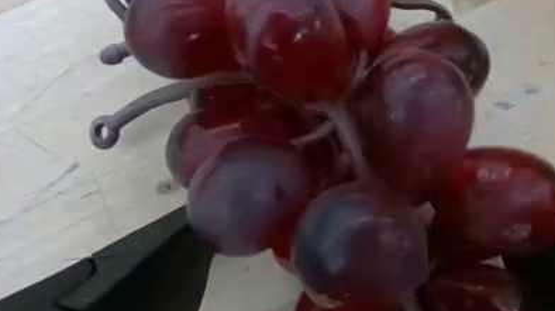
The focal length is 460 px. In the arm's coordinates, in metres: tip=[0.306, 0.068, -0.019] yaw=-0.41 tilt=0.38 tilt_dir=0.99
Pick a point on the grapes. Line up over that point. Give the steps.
Grapes: at (341, 176)
Where the gripper would land: (351, 212)
Error right in the image ≈ -0.007 m
Error up in the image ≈ 0.011 m
Image right, in the arm's axes = (cos(yaw), sin(yaw)) = (cos(-0.41), sin(-0.41)) = (0.917, -0.399)
Image up, in the arm's axes = (-sin(yaw), cos(yaw)) = (0.399, 0.917)
Move = error right · image right + error up · image up = -0.007 · (0.917, -0.399) + 0.011 · (0.399, 0.917) = (-0.002, 0.013) m
New position = tip + move = (0.306, 0.068) + (-0.002, 0.013) = (0.304, 0.081) m
Distance to move = √((-0.002)² + 0.013²) = 0.013 m
Lined up before the move (within 0.02 m)? 0.013 < 0.02, so yes
